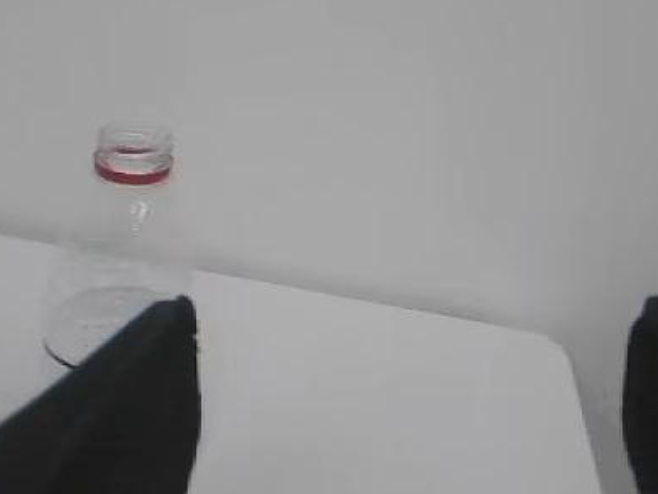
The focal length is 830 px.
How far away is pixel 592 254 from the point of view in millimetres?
627

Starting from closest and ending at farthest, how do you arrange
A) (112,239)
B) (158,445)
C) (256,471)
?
(158,445)
(112,239)
(256,471)

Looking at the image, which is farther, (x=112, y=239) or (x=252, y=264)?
(x=252, y=264)

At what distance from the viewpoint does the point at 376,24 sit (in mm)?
549

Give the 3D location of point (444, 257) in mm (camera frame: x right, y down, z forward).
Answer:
(91, 9, 654)

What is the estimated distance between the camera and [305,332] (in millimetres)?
626

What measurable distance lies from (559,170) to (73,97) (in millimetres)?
355

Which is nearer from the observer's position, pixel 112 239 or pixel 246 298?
pixel 112 239

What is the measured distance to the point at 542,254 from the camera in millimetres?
637

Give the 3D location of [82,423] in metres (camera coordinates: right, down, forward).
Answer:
(-0.024, 0.017, 0.088)

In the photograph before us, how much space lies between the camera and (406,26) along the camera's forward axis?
546 mm

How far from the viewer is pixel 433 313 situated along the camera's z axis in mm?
669

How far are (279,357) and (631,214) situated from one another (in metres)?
0.277

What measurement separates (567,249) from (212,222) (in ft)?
0.901

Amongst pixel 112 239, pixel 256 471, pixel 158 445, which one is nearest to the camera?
pixel 158 445

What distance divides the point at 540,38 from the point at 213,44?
224mm

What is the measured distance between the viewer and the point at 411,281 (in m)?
0.669

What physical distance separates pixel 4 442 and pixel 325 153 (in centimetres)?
53.6

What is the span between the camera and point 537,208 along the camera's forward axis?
2.018 ft

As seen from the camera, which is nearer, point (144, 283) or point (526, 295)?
point (144, 283)

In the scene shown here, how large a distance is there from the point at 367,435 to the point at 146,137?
27.2cm

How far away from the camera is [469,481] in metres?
0.524

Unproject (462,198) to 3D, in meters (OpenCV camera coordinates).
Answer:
(0.101, -0.036, 0.622)
